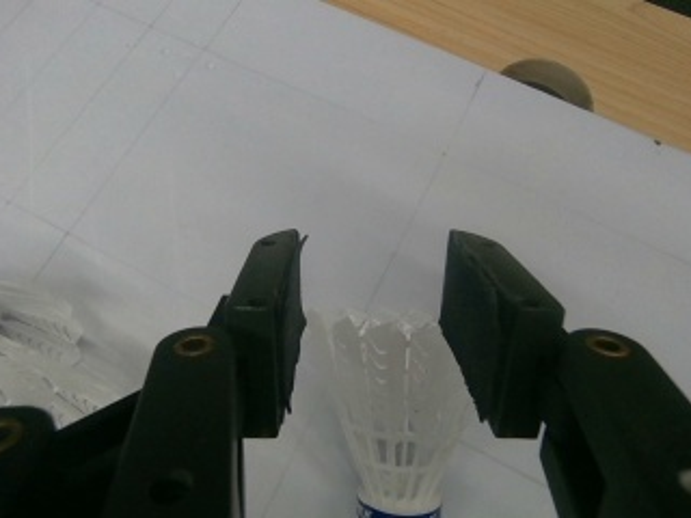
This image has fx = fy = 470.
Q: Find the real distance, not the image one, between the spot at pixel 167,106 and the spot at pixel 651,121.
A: I get 22.8 centimeters.
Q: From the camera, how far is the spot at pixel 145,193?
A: Roughly 19.2 centimeters from the viewpoint.
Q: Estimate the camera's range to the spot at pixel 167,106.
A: About 20.4 centimeters from the camera.
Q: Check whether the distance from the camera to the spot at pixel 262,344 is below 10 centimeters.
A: Yes.
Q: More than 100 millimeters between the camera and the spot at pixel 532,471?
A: Yes.
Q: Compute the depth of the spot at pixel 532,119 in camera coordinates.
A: The camera is 20.6 centimeters from the spot at pixel 532,119.
